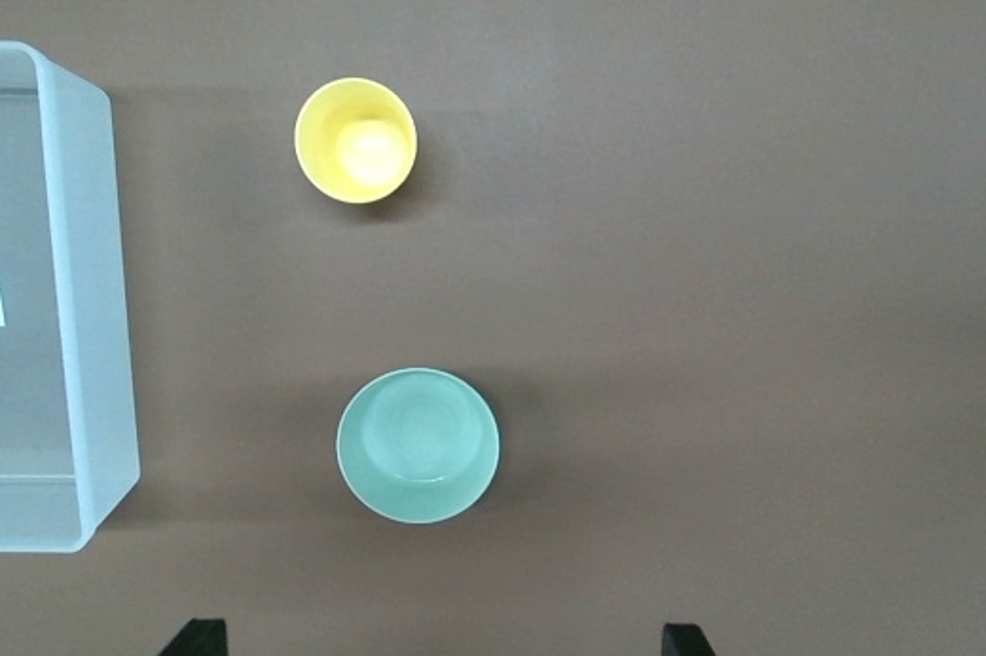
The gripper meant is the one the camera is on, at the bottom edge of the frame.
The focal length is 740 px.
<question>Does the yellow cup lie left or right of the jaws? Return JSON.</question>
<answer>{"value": "left"}</answer>
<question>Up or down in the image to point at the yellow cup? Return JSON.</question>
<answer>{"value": "up"}</answer>
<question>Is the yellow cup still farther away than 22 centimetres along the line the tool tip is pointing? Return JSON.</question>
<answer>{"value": true}</answer>
